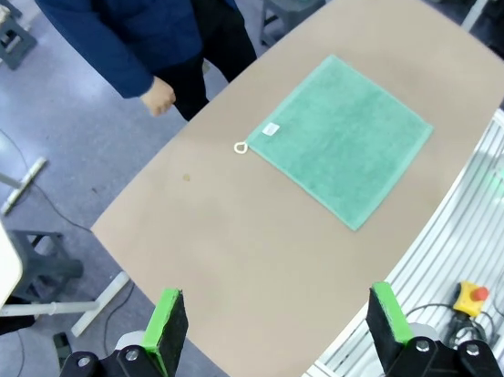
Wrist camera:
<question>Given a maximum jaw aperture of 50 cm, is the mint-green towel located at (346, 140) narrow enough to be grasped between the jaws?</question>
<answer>Yes.</answer>
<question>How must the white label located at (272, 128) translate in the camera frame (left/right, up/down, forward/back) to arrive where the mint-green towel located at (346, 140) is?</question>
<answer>17.8 cm right, 2.9 cm down and 1.4 cm back.</answer>
